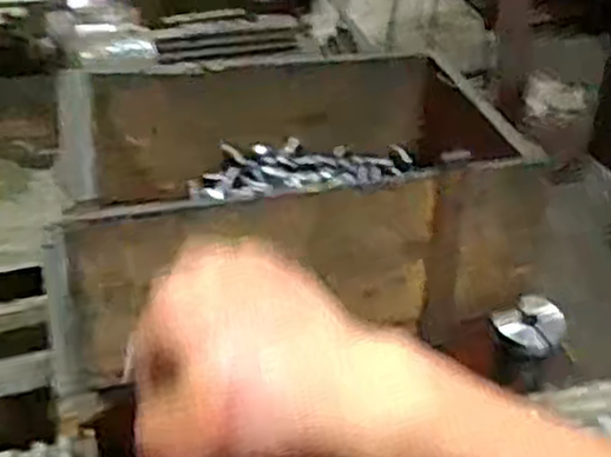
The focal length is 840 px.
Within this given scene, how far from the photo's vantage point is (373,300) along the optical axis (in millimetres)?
671

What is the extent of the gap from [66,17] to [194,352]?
101.9 centimetres

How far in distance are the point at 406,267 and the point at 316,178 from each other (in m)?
0.17

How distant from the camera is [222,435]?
343 mm

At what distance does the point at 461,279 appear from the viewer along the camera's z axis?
675 millimetres

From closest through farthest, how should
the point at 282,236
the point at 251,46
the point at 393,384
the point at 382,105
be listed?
the point at 393,384
the point at 282,236
the point at 382,105
the point at 251,46

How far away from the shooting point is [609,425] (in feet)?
2.70

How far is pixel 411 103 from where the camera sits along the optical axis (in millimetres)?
832

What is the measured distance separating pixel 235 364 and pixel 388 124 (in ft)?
1.75

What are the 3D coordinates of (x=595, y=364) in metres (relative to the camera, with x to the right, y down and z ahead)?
(0.770, 0.366, 2.188)

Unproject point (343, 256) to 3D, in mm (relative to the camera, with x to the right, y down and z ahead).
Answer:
(30, 21, 646)

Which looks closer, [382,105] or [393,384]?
[393,384]

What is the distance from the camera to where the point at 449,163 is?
618 millimetres

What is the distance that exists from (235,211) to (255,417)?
276 mm

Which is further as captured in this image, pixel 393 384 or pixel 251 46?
pixel 251 46

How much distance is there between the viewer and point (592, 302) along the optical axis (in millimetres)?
2202

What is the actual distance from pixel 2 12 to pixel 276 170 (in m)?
0.56

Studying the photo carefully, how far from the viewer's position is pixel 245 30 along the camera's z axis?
1022 mm

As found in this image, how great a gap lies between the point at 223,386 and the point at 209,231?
0.27m

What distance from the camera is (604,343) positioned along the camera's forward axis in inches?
86.03

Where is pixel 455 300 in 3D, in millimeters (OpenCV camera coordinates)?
(123, 59, 683)

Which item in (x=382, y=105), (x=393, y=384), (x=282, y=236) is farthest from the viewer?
(x=382, y=105)
